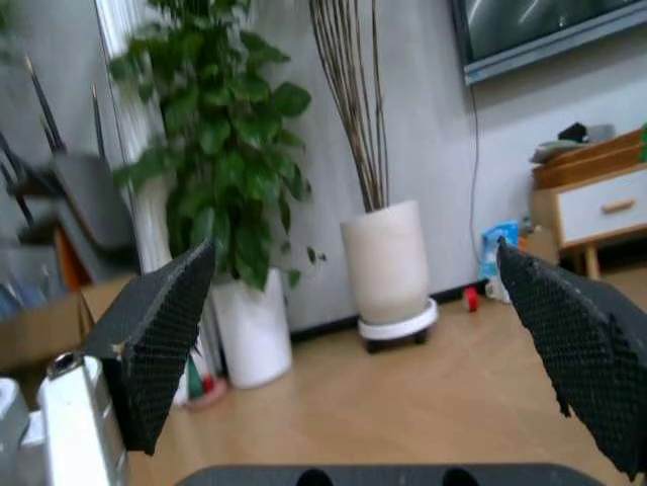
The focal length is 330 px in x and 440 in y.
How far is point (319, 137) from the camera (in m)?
2.08
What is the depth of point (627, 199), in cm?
150.8
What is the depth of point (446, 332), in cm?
159.1
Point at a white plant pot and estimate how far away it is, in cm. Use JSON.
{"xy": [253, 321], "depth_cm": 165.7}
